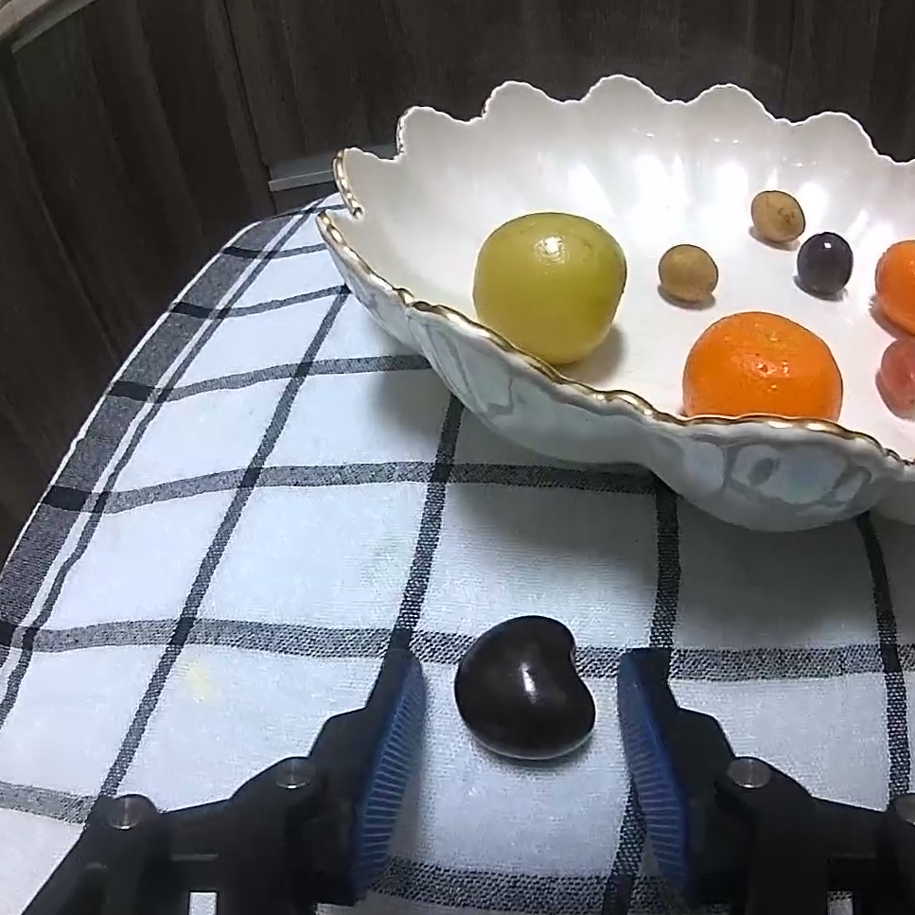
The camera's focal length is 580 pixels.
[request] For my lab report, what is the width of the dark cherry at (523,699)?
a) 2.4 cm b) 4.3 cm c) 7.7 cm
[reply] a)
[request] Please tell me the depth of the dark cherry at (523,699) as seen from the camera.
a) 17.7 cm b) 10.5 cm c) 29.7 cm d) 6.2 cm
[reply] b)
[request] What is the distance between the camera and the green fruit at (550,276)?
a) 47.3 cm b) 15.0 cm c) 8.5 cm d) 26.6 cm
[reply] b)
[request] Out of the white scalloped bowl at (597,400) and the checked cloth at (276,494), which is closer in?
a) the checked cloth b) the white scalloped bowl
[reply] b)
